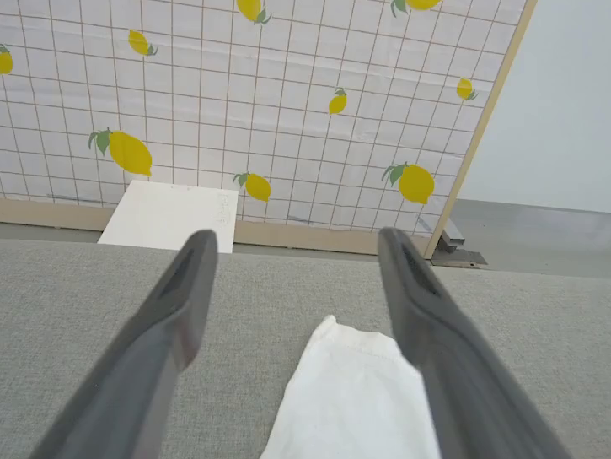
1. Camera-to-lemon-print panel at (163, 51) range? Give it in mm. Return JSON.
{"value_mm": 680}
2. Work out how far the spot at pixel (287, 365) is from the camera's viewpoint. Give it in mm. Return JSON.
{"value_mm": 270}
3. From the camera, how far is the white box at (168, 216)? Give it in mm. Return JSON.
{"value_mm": 752}
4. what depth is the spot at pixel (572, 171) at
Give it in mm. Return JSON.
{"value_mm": 1133}
